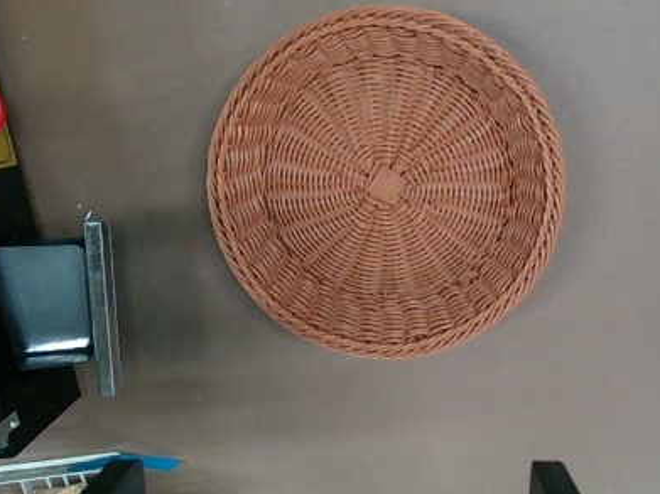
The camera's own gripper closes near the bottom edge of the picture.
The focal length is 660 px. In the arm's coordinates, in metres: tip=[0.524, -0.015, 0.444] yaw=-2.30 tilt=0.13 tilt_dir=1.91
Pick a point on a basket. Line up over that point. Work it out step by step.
Basket: at (389, 172)
Going straight down, the gripper lands at: (403, 187)
Error right in the picture ≈ -0.013 m
Error up in the picture ≈ 0.013 m
Picture right, in the arm's axes = (cos(yaw), sin(yaw)) = (cos(-2.30), sin(-2.30)) = (-0.666, -0.746)
Picture up, in the arm's axes = (-sin(yaw), cos(yaw)) = (0.746, -0.666)
Move = error right × picture right + error up × picture up = -0.013 × (-0.666, -0.746) + 0.013 × (0.746, -0.666) = (0.018, 0.001) m
New position = tip + move = (0.524, -0.015) + (0.018, 0.001) = (0.542, -0.014) m
Length of the move = √(0.018² + 0.001²) = 0.018 m
Lined up to begin with (within 0.02 m)? 0.018 < 0.02, so yes
